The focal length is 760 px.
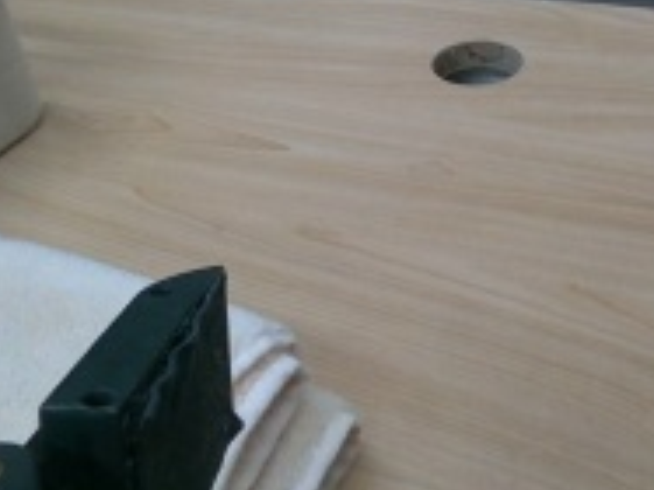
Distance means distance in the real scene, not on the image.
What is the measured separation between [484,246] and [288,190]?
0.097 m

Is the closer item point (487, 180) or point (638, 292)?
point (638, 292)

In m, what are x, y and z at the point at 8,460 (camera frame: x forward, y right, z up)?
(0.068, -0.028, -0.019)

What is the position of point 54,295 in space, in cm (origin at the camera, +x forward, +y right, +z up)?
(23.4, -8.1, -1.5)

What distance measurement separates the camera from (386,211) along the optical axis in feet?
1.068

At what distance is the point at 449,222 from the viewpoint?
31.4cm

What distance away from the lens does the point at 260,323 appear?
0.711 feet

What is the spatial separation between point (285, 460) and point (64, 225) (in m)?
0.192

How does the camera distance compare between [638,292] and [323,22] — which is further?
[323,22]

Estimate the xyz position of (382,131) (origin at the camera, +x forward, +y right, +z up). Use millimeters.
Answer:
(373, 28, 55)

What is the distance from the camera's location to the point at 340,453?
8.66 inches

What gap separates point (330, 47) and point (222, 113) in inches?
3.33

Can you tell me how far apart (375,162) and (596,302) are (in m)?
0.128

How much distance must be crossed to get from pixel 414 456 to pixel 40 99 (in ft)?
0.996

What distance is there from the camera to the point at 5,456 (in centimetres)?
6.9

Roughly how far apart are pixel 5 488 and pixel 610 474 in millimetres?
193

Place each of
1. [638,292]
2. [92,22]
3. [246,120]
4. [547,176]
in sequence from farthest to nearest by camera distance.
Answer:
1. [92,22]
2. [246,120]
3. [547,176]
4. [638,292]

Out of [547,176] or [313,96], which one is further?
[313,96]

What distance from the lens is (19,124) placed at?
410 millimetres

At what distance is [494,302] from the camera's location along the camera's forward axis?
0.276m

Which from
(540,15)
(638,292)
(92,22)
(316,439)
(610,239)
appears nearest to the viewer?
(316,439)

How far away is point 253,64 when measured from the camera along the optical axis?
0.446m

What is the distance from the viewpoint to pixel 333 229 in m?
0.321
